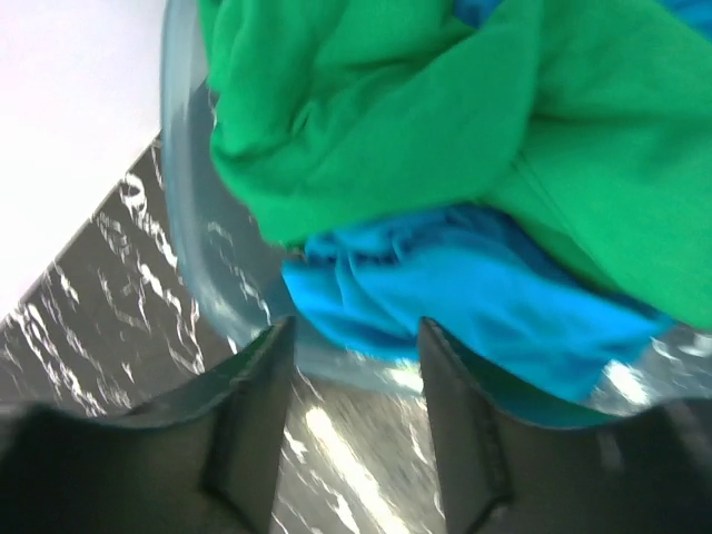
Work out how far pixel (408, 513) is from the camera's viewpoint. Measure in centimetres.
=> 34.1 centimetres, roughly.
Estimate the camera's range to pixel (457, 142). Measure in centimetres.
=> Somewhere near 18.1 centimetres.
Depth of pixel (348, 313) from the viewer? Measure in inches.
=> Roughly 9.2 inches from the viewpoint.
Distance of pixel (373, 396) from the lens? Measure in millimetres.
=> Close to 332 millimetres.
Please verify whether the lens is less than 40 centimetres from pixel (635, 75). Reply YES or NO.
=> YES
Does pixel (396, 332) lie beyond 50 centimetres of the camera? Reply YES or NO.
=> NO
